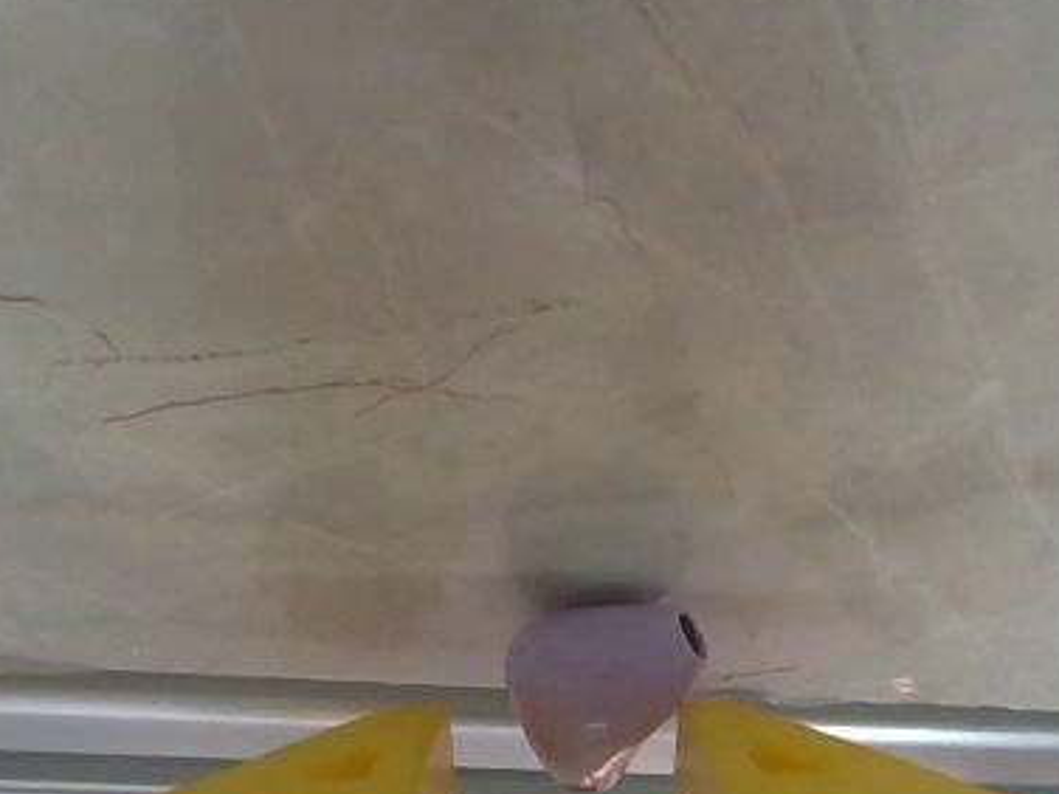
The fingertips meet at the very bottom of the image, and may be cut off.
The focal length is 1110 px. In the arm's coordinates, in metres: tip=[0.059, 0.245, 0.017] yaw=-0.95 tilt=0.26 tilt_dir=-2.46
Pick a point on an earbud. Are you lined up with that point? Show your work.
Earbud: at (598, 677)
Where the gripper would land: (562, 761)
Error right in the image ≈ 0.003 m
Error up in the image ≈ 0.010 m
Image right, in the arm's axes = (cos(yaw), sin(yaw)) = (cos(-0.95), sin(-0.95)) = (0.582, -0.813)
Image up, in the arm's axes = (-sin(yaw), cos(yaw)) = (0.813, 0.582)
Move = error right × image right + error up × image up = 0.003 × (0.582, -0.813) + 0.010 × (0.813, 0.582) = (0.010, 0.003) m
Target = tip + move = (0.059, 0.245) + (0.010, 0.003) = (0.069, 0.248) m
Distance to move = √(0.010² + 0.003²) = 0.010 m
Lined up (within 0.02 m)? 0.010 < 0.02, so yes
